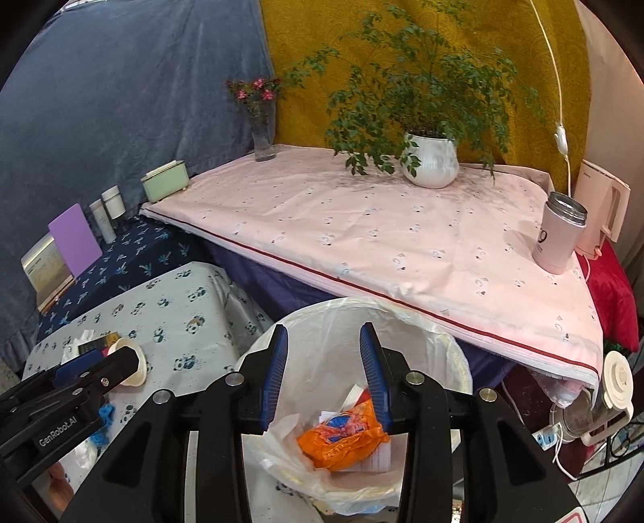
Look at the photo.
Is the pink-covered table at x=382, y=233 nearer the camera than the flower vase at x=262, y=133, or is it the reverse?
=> the pink-covered table
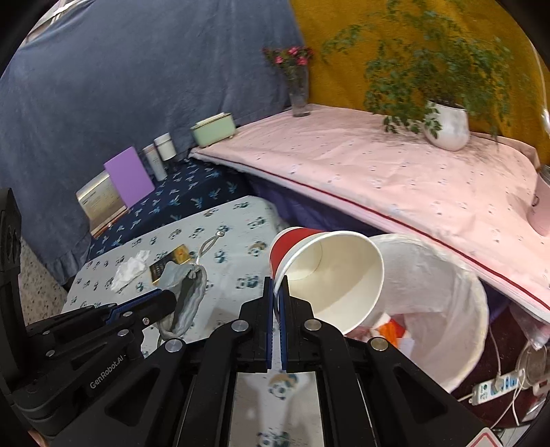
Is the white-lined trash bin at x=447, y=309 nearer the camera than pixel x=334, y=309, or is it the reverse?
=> pixel x=334, y=309
